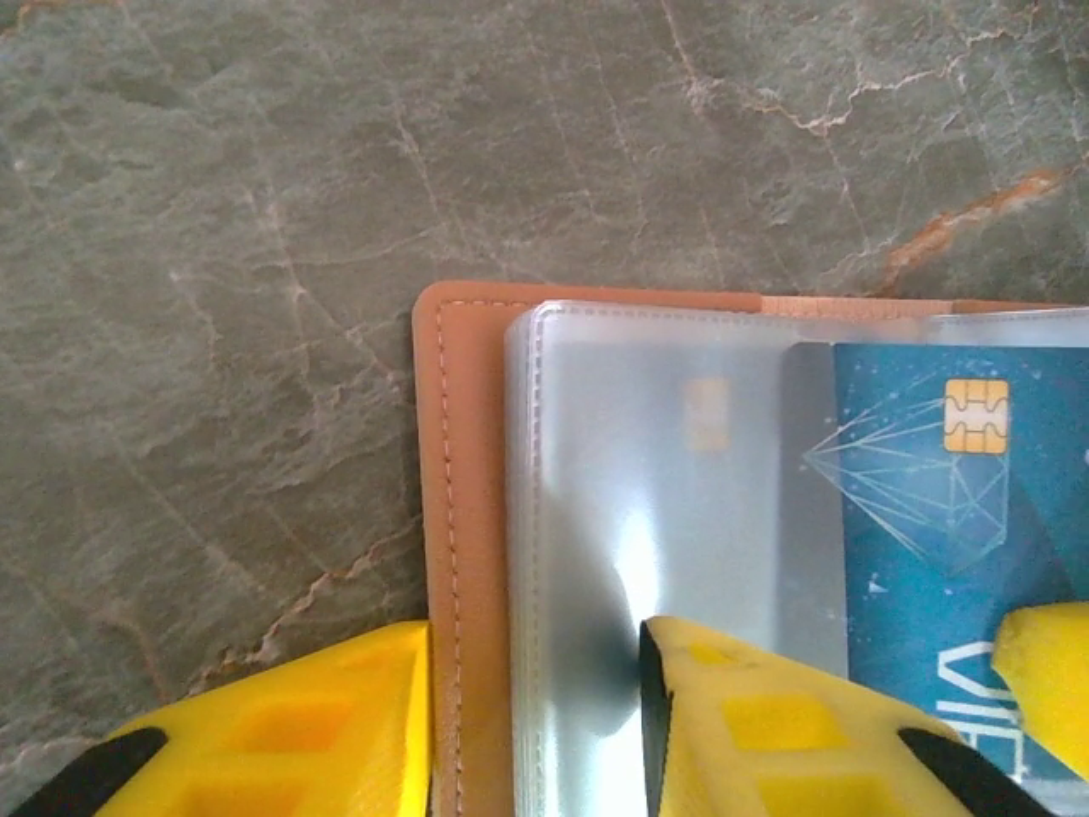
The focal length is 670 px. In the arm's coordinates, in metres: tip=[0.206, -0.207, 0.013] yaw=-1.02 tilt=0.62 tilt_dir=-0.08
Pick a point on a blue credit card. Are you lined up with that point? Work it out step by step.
Blue credit card: pixel (953, 511)
Spot straight below the gripper: (544, 657)
Gap right in the picture ≈ 0.060 m
Gap up in the picture ≈ 0.019 m
Picture right, in the arm's axes = (cos(yaw), sin(yaw)) = (cos(-1.02), sin(-1.02)) = (0.523, -0.852)
Picture up, in the arm's axes = (-sin(yaw), cos(yaw)) = (0.852, 0.523)
Move = gap right * picture right + gap up * picture up = 0.060 * (0.523, -0.852) + 0.019 * (0.852, 0.523) = (0.048, -0.041) m
Target = tip + move = (0.206, -0.207) + (0.048, -0.041) = (0.254, -0.248) m
Length of the move = sqrt(0.048^2 + (-0.041)^2) = 0.063 m
Lined up (within 0.02 m)? 0.063 >= 0.02, so no
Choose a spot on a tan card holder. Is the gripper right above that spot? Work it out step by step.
Tan card holder: pixel (453, 511)
Spot straight below the gripper: (544, 657)
Gap right in the picture ≈ -0.012 m
Gap up in the picture ≈ 0.020 m
Picture right, in the arm's axes = (cos(yaw), sin(yaw)) = (cos(-1.02), sin(-1.02)) = (0.523, -0.852)
Picture up, in the arm's axes = (-sin(yaw), cos(yaw)) = (0.852, 0.523)
Move = gap right * picture right + gap up * picture up = -0.012 * (0.523, -0.852) + 0.020 * (0.852, 0.523) = (0.011, 0.021) m
Target = tip + move = (0.206, -0.207) + (0.011, 0.021) = (0.217, -0.186) m
Length of the move = sqrt(0.011^2 + 0.021^2) = 0.024 m
Lined up (within 0.02 m)? 0.024 >= 0.02, so no
